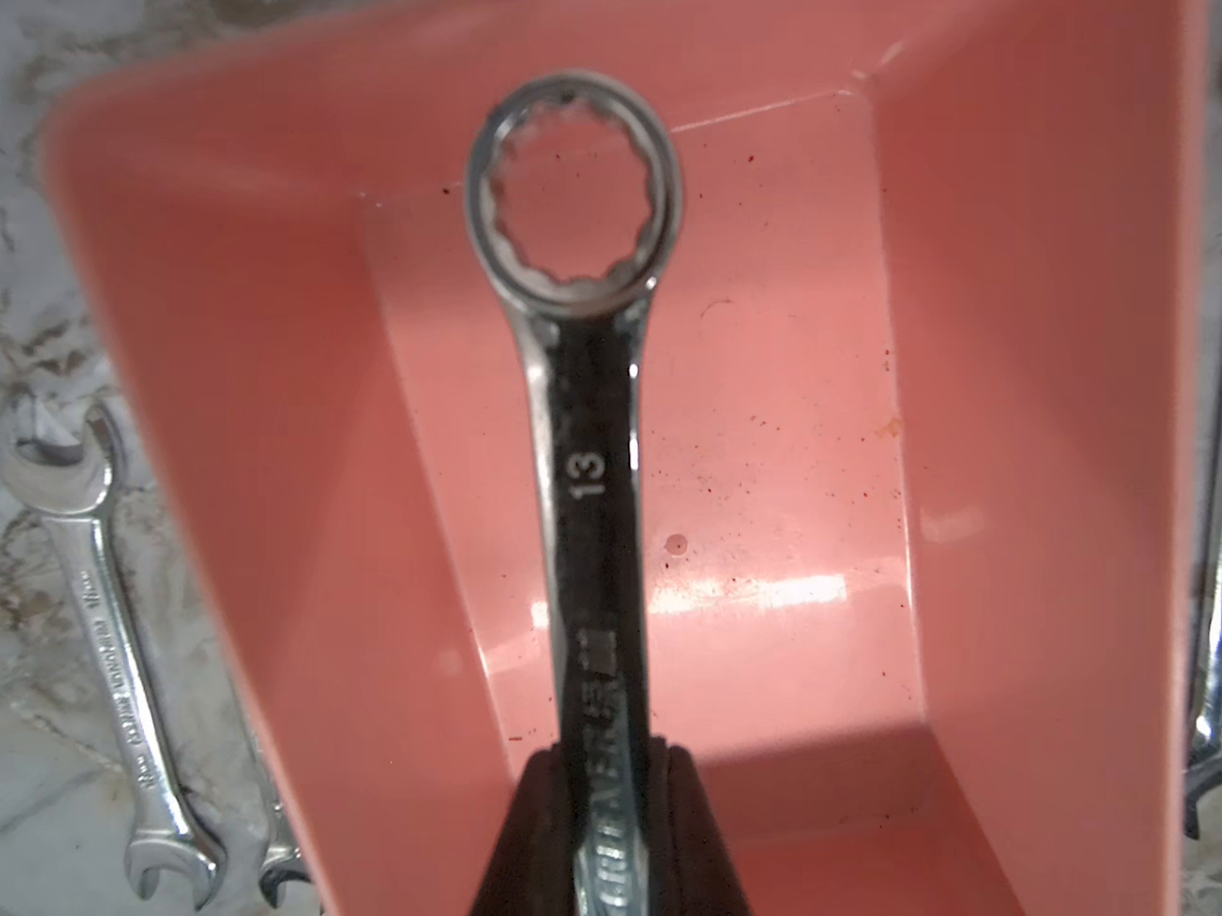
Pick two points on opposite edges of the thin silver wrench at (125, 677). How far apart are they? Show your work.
True size ≈ 16.2 cm
Endpoints: (52, 442), (198, 908)
Size in the image = √((198 − 52)² + (908 − 442)²) = 488 px
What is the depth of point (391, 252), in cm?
16.5
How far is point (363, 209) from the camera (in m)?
0.162
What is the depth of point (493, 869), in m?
0.071
